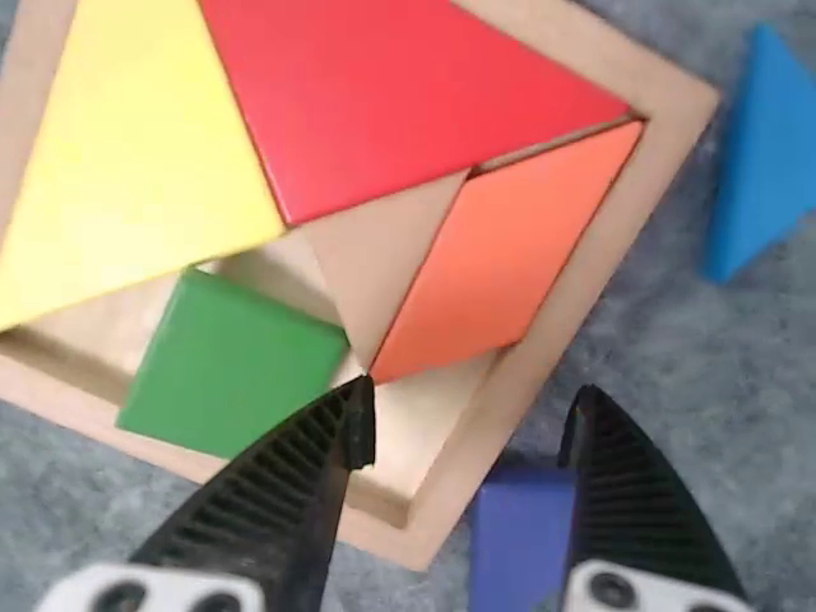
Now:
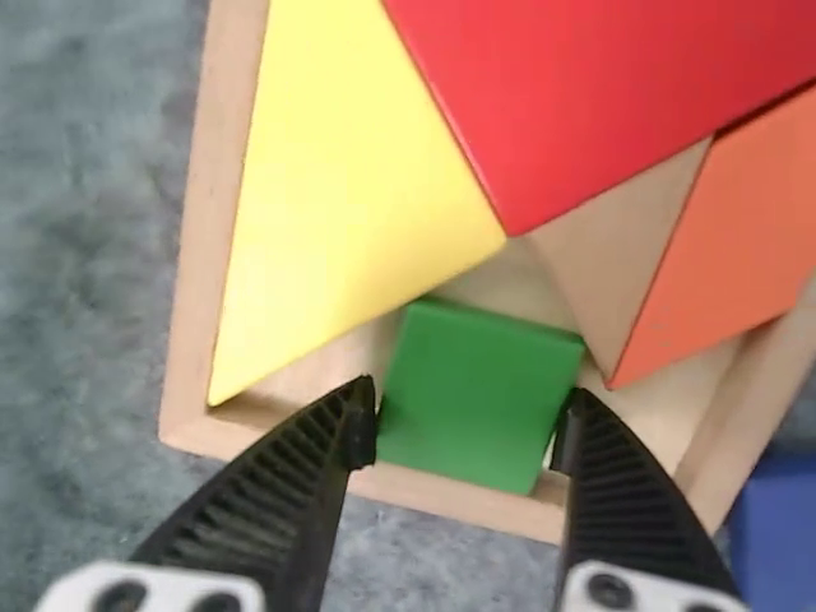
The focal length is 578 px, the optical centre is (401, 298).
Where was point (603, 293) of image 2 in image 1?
[367, 294]
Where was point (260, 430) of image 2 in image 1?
[33, 368]
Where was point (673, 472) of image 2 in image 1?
[421, 469]
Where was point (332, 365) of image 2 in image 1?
[119, 321]
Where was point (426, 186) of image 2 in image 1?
[215, 165]
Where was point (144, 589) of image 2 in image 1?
on the gripper
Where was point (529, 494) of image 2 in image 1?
hidden
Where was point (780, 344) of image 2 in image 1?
[513, 366]
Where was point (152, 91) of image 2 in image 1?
out of view
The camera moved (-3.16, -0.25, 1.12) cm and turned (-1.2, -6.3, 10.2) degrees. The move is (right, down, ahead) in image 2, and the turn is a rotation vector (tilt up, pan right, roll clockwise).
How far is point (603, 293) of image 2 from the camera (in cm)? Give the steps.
In image 1: (367, 294)
Lens distortion: small
Corrected for the turn = (367, 294) rotated by (1.2, 6.3, -10.2) degrees = (429, 282)
Shift in x = 429 - 603 = -174 px
Pixels from centre = 429 - 401 = 28 px
Depth = (focal length × move right - pixels from centre × move ahead) / shift = (578 × (-3.16) - 28 × 1.12) / (-174) = (-1826.48 - 31.36) / (-174) = -1857.84 / (-174) = 10.7 cm
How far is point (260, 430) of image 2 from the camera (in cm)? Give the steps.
In image 1: (33, 368)
Lens distortion: small
Corrected for the turn = (33, 368) rotated by (1.2, 6.3, -10.2) degrees = (133, 407)
Shift in x = 133 - 260 = -127 px
Pixels from centre = 133 - 401 = -268 px
Depth = (focal length × move right - pixels from centre × move ahead) / shift = (578 × (-3.16) - (-268) × 1.12) / (-127) = (-1826.48 - (-300.16)) / (-127) = -1526.32 / (-127) = 12.0 cm
